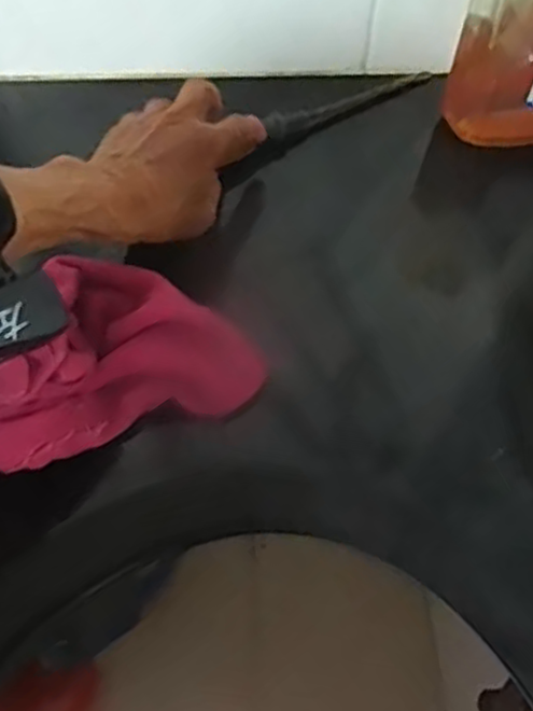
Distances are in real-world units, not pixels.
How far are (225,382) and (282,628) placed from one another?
0.788 metres

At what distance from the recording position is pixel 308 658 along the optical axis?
1102 millimetres

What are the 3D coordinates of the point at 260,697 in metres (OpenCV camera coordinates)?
(-0.006, 0.499, 1.090)

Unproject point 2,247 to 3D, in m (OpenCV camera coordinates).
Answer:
(-0.119, -0.049, 0.356)

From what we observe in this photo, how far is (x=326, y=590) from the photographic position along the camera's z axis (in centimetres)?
111.7

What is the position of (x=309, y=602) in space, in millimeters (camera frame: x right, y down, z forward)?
(68, 371, 1116)

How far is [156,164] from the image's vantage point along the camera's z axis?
1.393 ft

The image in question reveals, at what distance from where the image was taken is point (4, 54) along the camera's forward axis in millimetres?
547

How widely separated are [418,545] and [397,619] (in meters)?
0.749

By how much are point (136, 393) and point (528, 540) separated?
238 millimetres

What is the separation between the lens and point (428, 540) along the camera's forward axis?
16.54 inches

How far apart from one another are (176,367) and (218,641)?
799mm

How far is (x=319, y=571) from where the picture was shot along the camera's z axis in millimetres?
1121

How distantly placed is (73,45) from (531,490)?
1.421 feet

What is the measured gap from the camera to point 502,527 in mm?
420

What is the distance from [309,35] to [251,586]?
822mm

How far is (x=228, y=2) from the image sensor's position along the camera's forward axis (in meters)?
0.520

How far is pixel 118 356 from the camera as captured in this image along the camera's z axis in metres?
0.431
